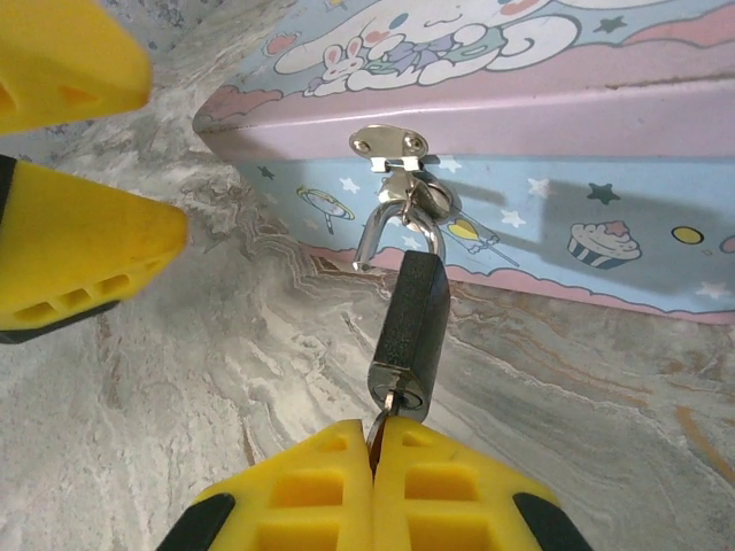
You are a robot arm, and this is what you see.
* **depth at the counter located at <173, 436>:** 17.6 cm
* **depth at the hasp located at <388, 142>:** 11.3 cm
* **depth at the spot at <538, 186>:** 10.3 cm
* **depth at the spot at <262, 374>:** 17.5 cm
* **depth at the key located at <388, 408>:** 8.8 cm
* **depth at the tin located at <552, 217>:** 11.0 cm
